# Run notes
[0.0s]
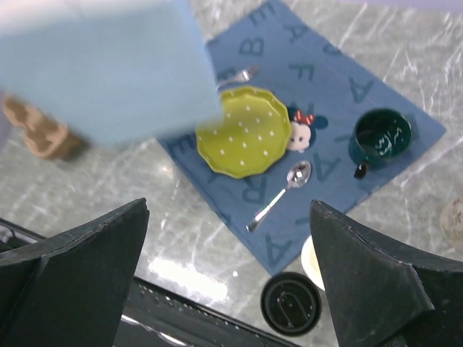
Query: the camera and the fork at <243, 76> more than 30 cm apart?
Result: Yep
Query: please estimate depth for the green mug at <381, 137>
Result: The green mug at <381, 137> sits about 51.5 cm away.
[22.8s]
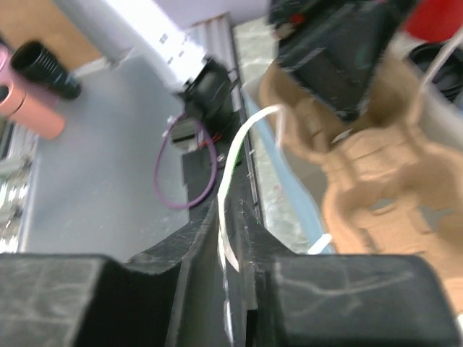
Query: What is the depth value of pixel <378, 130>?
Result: Roughly 20.6 cm.
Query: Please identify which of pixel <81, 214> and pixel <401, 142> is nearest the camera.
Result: Pixel <401, 142> is nearer the lens.
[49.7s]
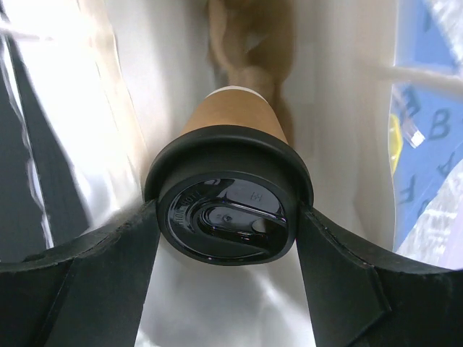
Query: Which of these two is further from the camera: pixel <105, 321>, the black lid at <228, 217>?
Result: That's the black lid at <228, 217>.
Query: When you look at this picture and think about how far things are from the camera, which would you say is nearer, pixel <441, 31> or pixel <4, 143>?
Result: Pixel <4, 143> is in front.
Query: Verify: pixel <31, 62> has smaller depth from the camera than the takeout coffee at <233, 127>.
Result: Nope
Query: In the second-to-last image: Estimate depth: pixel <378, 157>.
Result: Estimated at 20.0 cm.
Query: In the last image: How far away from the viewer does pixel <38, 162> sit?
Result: Maybe 30.0 cm.
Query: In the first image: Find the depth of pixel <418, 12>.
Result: The depth is 59.5 cm.
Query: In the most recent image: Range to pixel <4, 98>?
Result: 27.1 cm from the camera.
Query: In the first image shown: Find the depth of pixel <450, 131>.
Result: I'd estimate 52.2 cm.
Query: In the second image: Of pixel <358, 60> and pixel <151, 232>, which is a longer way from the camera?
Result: Pixel <151, 232> lies farther out.
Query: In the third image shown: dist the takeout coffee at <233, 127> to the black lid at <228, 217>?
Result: 4.4 cm or so.
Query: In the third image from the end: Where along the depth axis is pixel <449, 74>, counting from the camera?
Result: Somewhere near 54.9 cm.
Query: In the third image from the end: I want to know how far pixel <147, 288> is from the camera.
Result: Somewhere near 55.7 cm.
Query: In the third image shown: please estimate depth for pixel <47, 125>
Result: Pixel <47, 125> sits about 29.2 cm away.
